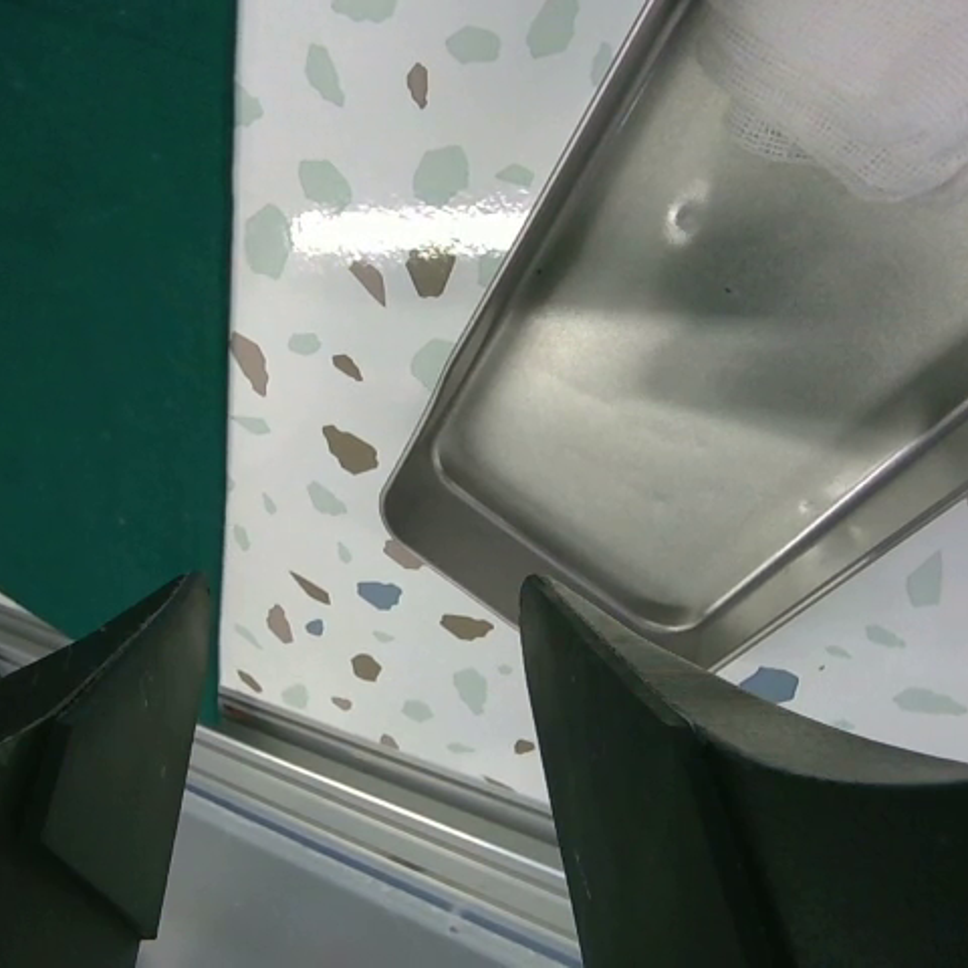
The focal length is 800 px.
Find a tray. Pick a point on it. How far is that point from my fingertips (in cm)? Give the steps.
Where the fingertips would meet: pixel (363, 592), depth ≈ 14.9 cm
Tray: pixel (720, 382), depth ≈ 17.1 cm
Ahead = object depth - fingertip depth = 17.1 - 14.9 = 2.2 cm
Right of the fingertips ≈ 7.7 cm
Down from the fingertips ≈ -4.3 cm
Distance = √(ahead² + right² + down²) = √(2.2² + 7.7² + (-4.3)²) = 9.1 cm
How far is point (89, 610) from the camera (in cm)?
39.2
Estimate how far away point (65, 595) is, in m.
0.398
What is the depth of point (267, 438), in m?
0.258
